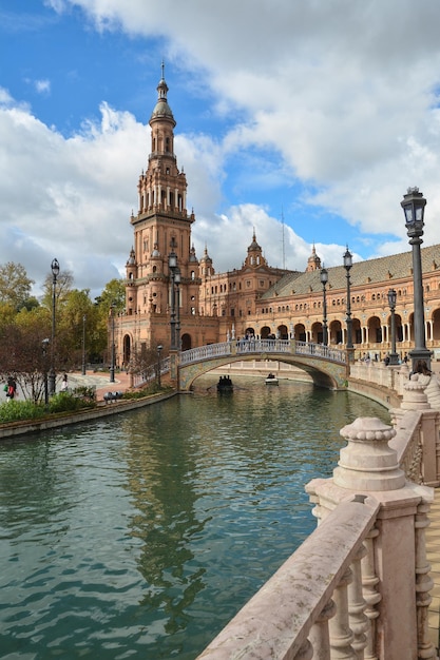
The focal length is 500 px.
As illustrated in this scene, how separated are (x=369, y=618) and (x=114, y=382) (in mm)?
44344

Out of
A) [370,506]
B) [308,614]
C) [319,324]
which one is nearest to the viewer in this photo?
[308,614]

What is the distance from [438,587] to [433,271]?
58.3 metres

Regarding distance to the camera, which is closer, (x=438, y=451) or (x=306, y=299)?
(x=438, y=451)

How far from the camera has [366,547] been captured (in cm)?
332

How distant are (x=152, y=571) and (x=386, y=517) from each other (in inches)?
240

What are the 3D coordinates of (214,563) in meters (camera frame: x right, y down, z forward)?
(-0.09, 4.04, 8.70)

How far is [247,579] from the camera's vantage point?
809 cm

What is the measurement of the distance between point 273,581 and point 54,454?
1608 cm

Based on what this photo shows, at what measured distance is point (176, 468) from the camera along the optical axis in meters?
15.2

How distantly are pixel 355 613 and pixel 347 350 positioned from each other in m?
38.9

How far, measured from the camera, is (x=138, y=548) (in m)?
9.35

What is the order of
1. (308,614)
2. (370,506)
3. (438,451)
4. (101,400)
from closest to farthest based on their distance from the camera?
(308,614) → (370,506) → (438,451) → (101,400)

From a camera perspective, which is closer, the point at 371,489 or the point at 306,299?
the point at 371,489

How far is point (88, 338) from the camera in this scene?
7569cm

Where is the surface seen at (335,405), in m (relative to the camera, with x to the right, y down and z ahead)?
(7.02, 4.61, 30.77)

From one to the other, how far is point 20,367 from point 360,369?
24159mm

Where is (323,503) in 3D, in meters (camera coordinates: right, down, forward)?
(0.79, 1.33, 3.86)

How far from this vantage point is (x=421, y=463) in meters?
8.80

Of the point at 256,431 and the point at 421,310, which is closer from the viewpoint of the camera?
the point at 421,310

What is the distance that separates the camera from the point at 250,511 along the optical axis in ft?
37.1

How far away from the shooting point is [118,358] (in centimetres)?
7550

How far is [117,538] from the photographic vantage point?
983 centimetres
